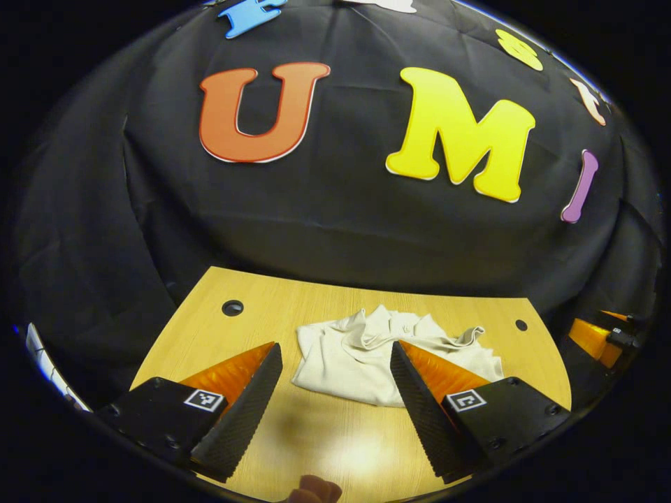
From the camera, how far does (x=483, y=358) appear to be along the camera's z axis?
0.291 m

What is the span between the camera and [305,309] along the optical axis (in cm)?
41.7

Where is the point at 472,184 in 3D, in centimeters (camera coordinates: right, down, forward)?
(24.4, -13.9, 33.1)

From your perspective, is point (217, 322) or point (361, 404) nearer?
point (361, 404)

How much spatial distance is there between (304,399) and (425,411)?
0.263 meters

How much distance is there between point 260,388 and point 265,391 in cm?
1.3

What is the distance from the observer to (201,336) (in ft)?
1.074

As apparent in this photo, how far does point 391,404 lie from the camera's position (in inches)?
9.45

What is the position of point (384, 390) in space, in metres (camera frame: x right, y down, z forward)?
(0.069, 0.224, 0.254)

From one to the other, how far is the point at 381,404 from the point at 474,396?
0.257m

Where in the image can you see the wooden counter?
(288, 308)

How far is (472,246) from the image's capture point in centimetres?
39.9

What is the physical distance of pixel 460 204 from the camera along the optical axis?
354mm

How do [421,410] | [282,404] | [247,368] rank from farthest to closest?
[282,404], [247,368], [421,410]

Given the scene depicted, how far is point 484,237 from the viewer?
1.263ft

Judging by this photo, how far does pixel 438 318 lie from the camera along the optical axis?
0.409m

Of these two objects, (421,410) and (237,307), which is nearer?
(421,410)

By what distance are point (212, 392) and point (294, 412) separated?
0.246 m

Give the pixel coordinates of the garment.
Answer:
(357,352)
